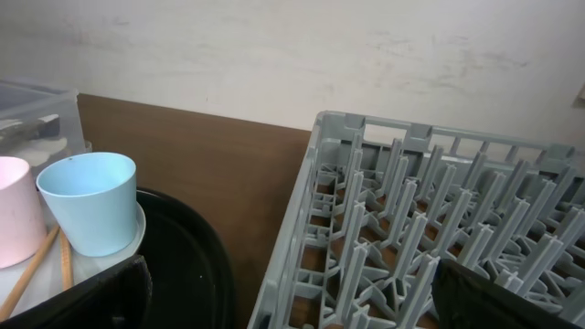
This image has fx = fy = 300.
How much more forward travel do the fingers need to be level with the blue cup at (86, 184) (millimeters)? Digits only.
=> 182
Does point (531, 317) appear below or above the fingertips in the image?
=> below
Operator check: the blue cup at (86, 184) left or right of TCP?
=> left
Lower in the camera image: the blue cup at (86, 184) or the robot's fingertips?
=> the robot's fingertips
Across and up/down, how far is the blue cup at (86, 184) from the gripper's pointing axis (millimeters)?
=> left: 201; down: 67
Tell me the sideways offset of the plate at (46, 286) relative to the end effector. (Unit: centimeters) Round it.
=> left: 22
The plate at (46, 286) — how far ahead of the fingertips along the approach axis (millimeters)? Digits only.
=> 121
